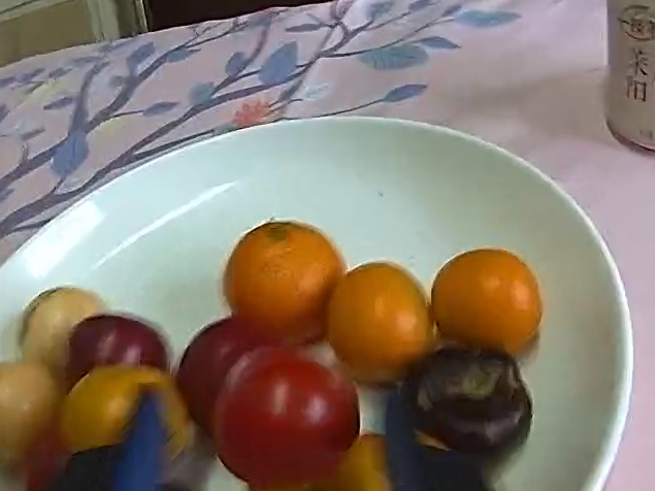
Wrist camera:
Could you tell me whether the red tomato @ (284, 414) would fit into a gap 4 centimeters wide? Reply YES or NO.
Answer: YES.
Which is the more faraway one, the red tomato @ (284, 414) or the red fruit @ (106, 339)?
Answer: The red fruit is more distant.
